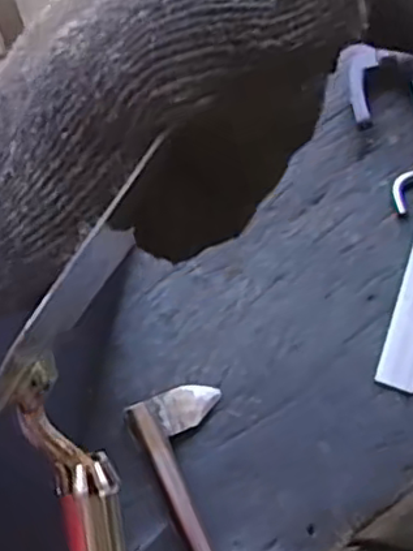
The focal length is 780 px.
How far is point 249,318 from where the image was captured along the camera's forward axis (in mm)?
504

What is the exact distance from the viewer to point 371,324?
0.504 meters

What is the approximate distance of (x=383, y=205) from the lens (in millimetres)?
529

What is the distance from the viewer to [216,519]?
1.523 feet

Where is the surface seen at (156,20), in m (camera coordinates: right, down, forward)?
(-0.009, -0.048, 0.148)

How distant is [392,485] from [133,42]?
0.387 metres

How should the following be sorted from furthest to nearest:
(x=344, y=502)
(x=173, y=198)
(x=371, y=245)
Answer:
1. (x=371, y=245)
2. (x=344, y=502)
3. (x=173, y=198)

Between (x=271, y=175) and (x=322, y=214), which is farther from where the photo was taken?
(x=322, y=214)

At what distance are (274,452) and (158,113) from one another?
0.356 meters

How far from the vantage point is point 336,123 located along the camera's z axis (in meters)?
0.542

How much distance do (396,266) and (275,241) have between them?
8.0 cm

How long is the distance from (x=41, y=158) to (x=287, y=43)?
0.200 feet

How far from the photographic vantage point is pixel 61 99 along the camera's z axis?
16.6 cm

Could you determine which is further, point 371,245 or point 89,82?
point 371,245

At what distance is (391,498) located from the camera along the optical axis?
1.556 feet

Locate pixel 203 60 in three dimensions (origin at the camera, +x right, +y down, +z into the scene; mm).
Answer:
(-1, -41, 149)

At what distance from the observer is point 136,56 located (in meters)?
0.153

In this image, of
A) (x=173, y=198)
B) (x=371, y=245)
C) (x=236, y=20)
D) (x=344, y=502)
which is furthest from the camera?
(x=371, y=245)

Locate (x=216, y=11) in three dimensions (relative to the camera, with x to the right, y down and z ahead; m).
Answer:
(0.002, -0.049, 0.145)

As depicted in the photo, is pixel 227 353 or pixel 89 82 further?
pixel 227 353

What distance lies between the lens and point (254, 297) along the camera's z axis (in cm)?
50.8

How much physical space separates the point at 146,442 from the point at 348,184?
0.718 ft

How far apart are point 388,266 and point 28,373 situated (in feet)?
1.125
